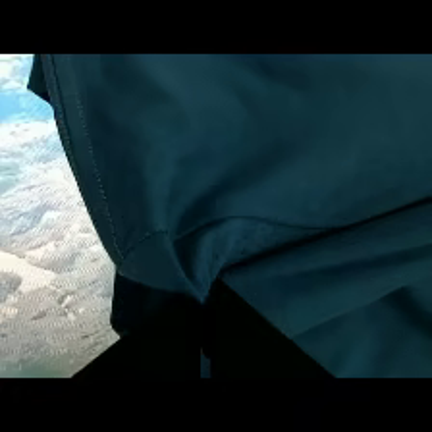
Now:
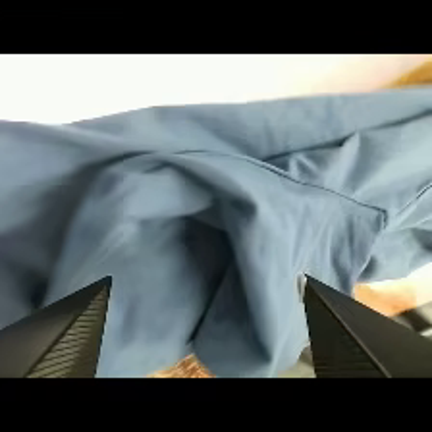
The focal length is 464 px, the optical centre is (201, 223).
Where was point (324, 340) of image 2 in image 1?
on the gripper
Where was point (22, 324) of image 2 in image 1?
on the gripper
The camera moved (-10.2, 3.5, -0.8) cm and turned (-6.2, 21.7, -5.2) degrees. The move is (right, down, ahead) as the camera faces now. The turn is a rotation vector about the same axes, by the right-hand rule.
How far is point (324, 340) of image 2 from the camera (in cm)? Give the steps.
Match in image 1: it moves with the camera, so can't triangulate
Depth ≈ 12.4 cm
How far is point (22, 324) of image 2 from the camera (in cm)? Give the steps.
Match in image 1: it moves with the camera, so can't triangulate
Depth ≈ 12.5 cm
